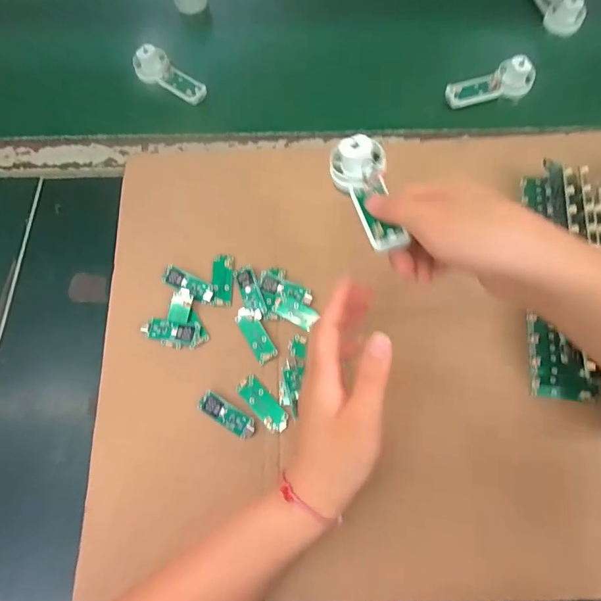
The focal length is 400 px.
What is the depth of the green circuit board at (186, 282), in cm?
35.9
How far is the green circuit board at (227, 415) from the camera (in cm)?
32.2
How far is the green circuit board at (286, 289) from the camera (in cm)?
35.5
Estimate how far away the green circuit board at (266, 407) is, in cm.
32.6
